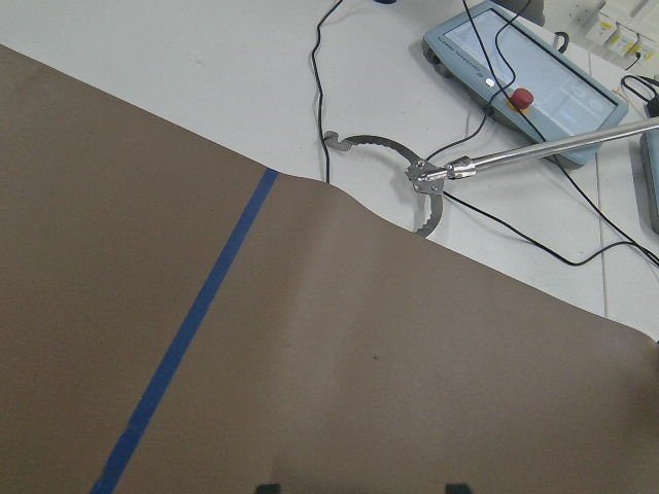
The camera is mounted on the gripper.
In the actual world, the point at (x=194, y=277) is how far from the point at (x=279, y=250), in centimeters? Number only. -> 6.3
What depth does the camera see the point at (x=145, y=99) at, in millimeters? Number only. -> 514
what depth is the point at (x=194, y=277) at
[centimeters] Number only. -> 31.4
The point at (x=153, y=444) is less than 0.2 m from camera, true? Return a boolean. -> false
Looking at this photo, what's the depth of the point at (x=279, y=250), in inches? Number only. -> 13.6
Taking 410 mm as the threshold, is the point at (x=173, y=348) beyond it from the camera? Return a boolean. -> false
